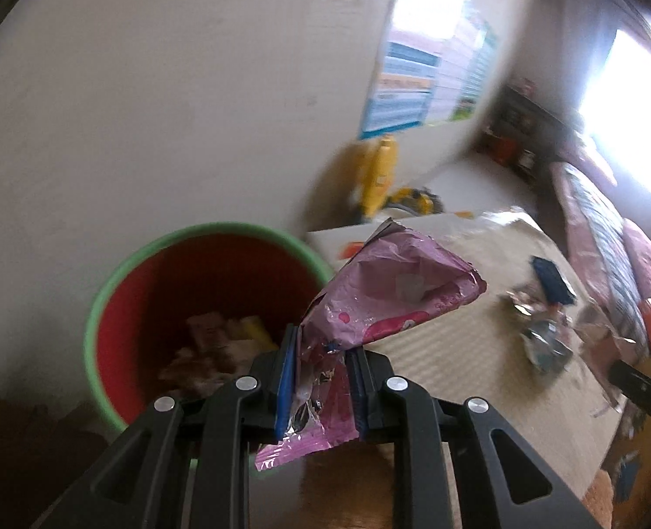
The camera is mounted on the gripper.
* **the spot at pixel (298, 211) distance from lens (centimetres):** 65.9
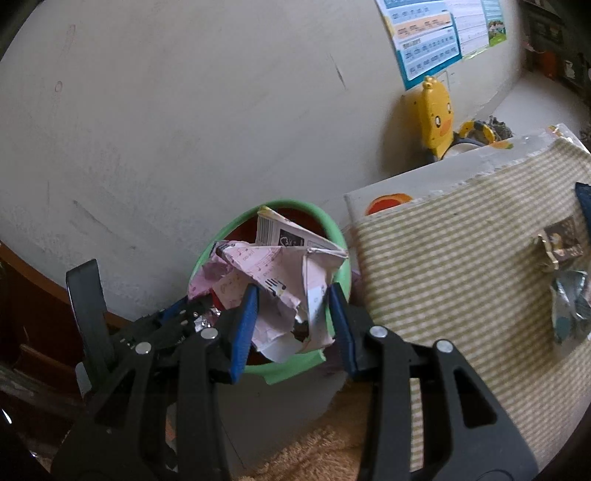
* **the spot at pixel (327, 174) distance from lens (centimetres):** 55.1
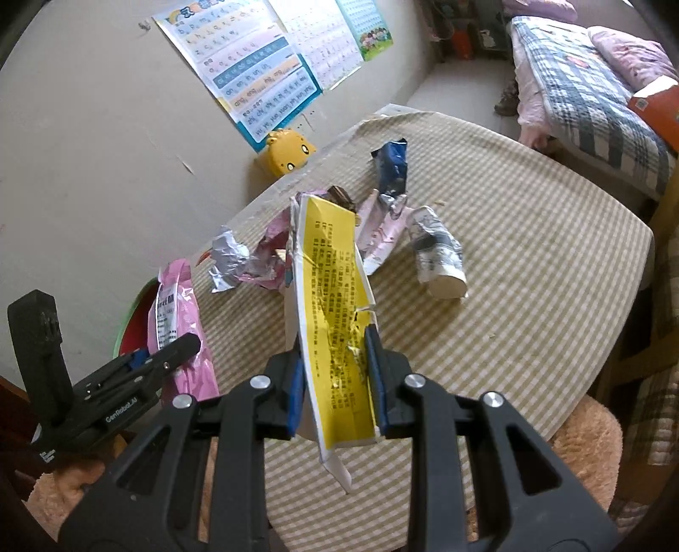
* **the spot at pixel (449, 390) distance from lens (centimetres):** 18.3
